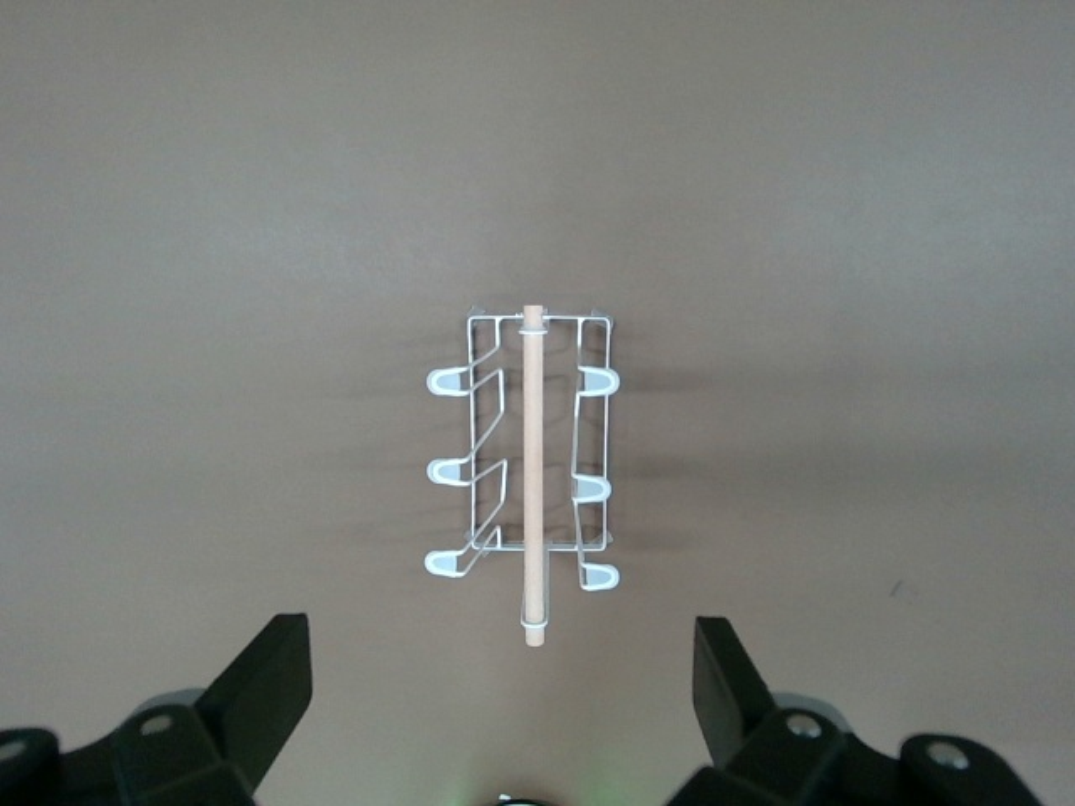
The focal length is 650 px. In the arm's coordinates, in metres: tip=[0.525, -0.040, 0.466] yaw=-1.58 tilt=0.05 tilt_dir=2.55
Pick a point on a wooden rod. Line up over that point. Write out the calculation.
Wooden rod: pixel (531, 311)
Where the gripper would land: (540, 443)
Offset right in the image ≈ -0.004 m
Offset up in the image ≈ 0.091 m
Image right, in the arm's axes = (cos(yaw), sin(yaw)) = (cos(-1.58), sin(-1.58)) = (-0.009, -1.000)
Image up, in the arm's axes = (-sin(yaw), cos(yaw)) = (1.000, -0.009)
Move = offset right × image right + offset up × image up = -0.004 × (-0.009, -1.000) + 0.091 × (1.000, -0.009) = (0.091, 0.003) m
Goal = tip + move = (0.525, -0.040) + (0.091, 0.003) = (0.616, -0.037) m
Distance to move = √(0.091² + 0.003²) = 0.091 m
Lined up before the move (within 0.02 m)? 0.091 ≥ 0.02, so no
